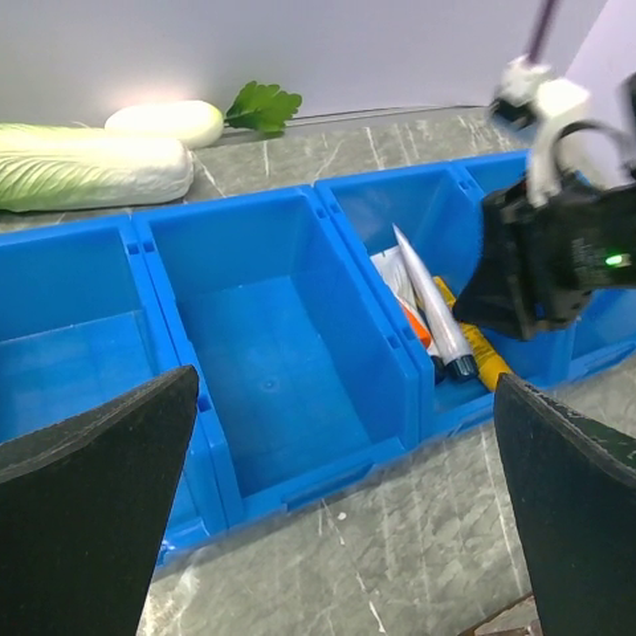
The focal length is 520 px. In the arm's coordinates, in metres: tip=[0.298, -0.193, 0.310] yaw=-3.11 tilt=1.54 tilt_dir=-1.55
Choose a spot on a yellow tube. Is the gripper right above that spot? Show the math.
Yellow tube: at (489, 365)
Going straight down, the gripper lands at: (261, 583)
Offset right in the picture ≈ 0.188 m
Offset up in the picture ≈ 0.196 m
Picture right, in the arm's axes = (cos(yaw), sin(yaw)) = (cos(-3.11), sin(-3.11)) = (-1.000, -0.032)
Picture up, in the arm's axes = (-sin(yaw), cos(yaw)) = (0.032, -1.000)
Move = offset right × picture right + offset up × picture up = 0.188 × (-1.000, -0.032) + 0.196 × (0.032, -1.000) = (-0.182, -0.202) m
Goal = tip + move = (0.298, -0.193) + (-0.182, -0.202) = (0.116, -0.395) m
Distance to move = √((-0.182)² + (-0.202)²) = 0.272 m
Lined up (within 0.02 m)? 0.272 ≥ 0.02, so no
